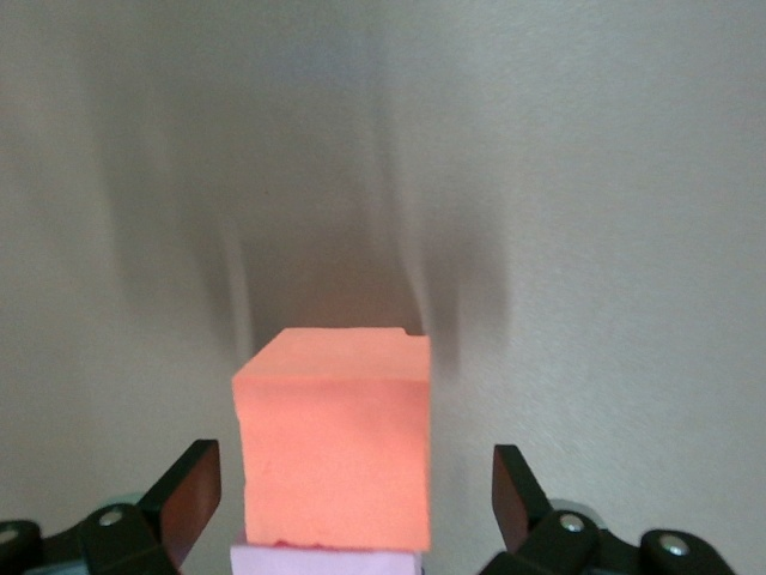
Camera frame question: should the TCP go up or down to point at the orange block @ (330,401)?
Looks like up.
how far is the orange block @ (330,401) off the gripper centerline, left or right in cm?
0.6cm left, approximately.
